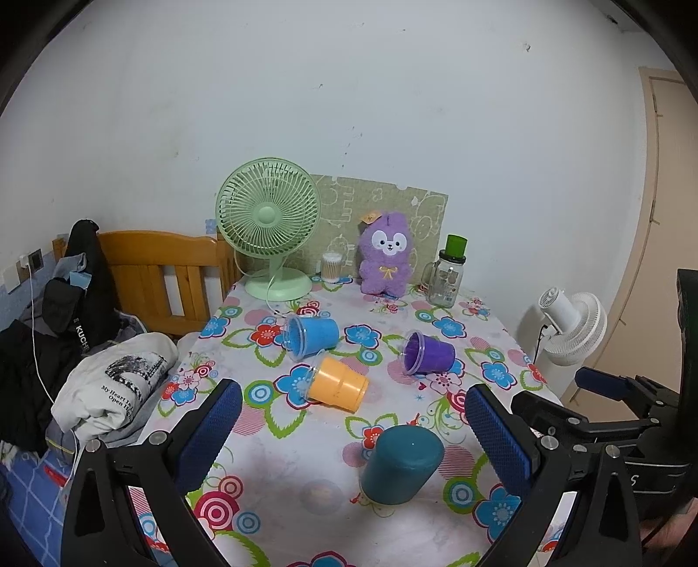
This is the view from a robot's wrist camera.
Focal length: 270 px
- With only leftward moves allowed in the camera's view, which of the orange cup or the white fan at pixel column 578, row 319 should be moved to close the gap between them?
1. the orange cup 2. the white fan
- 2
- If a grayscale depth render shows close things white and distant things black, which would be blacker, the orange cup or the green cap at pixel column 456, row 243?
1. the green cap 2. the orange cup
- 1
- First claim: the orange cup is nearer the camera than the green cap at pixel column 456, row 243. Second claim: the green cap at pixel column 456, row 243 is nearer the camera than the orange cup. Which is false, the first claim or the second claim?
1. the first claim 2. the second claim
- 2
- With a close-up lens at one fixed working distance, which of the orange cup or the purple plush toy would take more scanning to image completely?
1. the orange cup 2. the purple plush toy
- 2
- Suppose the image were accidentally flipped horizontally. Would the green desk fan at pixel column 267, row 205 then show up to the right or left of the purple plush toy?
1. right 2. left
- 1
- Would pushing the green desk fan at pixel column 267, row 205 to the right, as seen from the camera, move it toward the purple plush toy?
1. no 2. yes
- 2
